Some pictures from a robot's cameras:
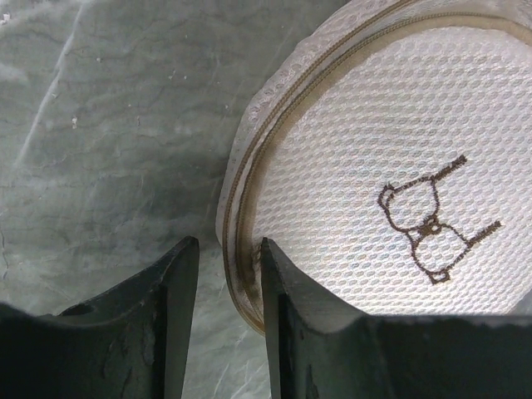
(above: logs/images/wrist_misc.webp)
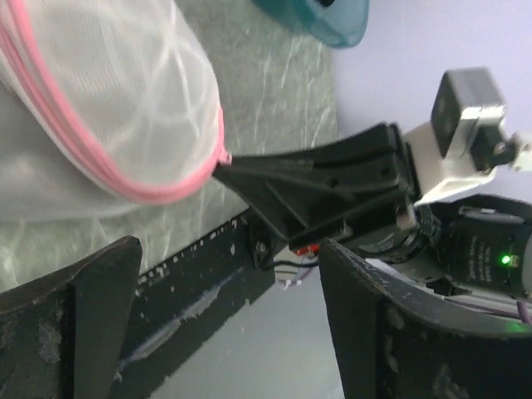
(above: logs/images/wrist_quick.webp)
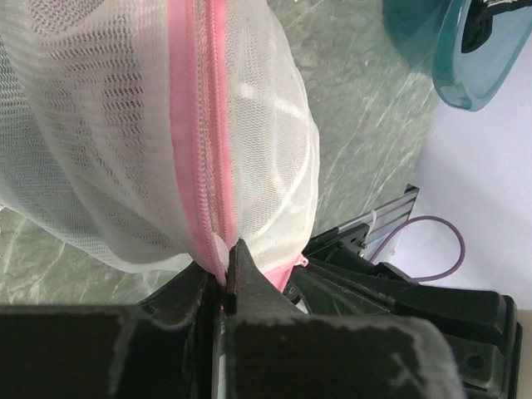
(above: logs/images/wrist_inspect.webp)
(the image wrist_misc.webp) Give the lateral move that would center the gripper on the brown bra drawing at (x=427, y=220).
right: 8.3 cm
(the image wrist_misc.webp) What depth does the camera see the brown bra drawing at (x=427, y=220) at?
roughly 14.9 cm
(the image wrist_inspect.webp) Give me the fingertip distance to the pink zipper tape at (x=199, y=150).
roughly 6.0 cm
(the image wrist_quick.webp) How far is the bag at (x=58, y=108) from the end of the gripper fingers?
roughly 8.9 cm
